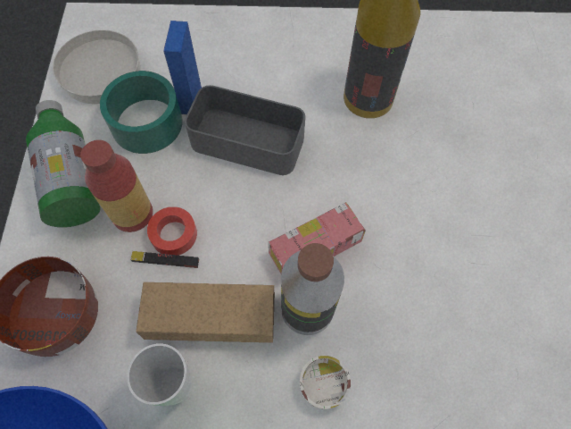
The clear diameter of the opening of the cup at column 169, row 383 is 4.9 cm.
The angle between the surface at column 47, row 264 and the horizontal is 88°.
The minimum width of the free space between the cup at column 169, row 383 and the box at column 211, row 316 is 2.3 cm.
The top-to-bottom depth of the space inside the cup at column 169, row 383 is 7.6 cm.
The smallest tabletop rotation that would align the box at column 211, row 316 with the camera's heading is 90°.
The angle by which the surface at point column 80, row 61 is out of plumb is 90°.
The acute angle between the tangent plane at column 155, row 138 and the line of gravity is 0°.
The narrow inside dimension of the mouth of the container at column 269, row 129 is 6.6 cm.
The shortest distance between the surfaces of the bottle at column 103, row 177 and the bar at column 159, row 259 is 2.7 cm.
